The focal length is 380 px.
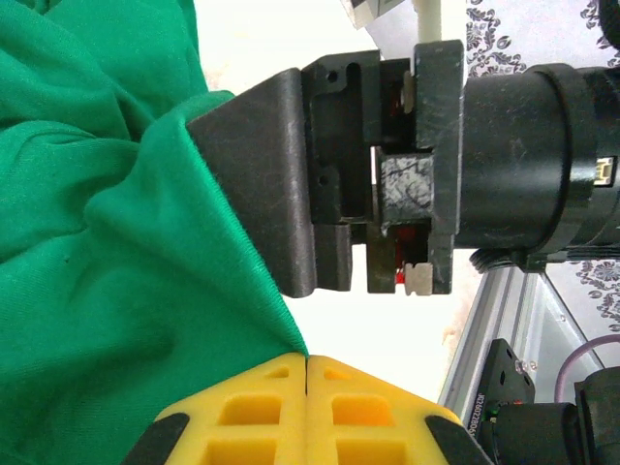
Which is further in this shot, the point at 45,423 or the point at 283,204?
the point at 45,423

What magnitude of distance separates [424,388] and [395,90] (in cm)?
25.6

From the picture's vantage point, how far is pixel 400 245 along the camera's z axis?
0.106 metres

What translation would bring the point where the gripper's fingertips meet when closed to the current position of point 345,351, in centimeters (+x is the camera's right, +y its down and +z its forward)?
(2.7, 4.1, 15.6)

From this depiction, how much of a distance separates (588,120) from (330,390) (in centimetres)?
9.3

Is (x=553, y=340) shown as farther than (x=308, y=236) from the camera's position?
Yes

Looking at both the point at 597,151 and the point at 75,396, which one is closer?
the point at 597,151

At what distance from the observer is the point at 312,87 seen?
95mm

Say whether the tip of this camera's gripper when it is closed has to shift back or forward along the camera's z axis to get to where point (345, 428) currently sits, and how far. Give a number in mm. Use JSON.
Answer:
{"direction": "back", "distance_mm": 33}

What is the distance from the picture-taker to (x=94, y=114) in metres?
0.159

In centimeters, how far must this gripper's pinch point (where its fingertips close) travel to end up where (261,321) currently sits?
1.7

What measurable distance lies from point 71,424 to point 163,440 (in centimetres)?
9.3

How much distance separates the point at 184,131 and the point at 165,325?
0.060 meters

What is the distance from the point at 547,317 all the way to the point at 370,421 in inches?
20.68

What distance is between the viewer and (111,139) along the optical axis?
0.154 meters

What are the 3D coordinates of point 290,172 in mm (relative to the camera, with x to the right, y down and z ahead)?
(-3, -16, 95)

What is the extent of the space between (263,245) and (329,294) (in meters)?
0.164

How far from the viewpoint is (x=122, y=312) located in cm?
12.3

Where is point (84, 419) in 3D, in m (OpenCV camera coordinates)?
(-0.072, 0.060, 0.123)

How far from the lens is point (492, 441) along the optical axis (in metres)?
0.293

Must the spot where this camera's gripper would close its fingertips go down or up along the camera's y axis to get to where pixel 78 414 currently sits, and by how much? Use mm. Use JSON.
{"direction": "down", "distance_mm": 25}

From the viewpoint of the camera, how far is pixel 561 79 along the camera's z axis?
0.102 m

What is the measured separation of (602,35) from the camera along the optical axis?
39.1 cm

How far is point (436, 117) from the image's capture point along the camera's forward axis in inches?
3.25

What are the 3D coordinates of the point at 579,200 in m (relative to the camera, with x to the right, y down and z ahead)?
(0.073, -0.009, 0.100)

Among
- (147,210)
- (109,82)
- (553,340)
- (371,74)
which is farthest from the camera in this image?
(553,340)

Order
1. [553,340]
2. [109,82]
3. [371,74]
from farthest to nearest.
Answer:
1. [553,340]
2. [109,82]
3. [371,74]
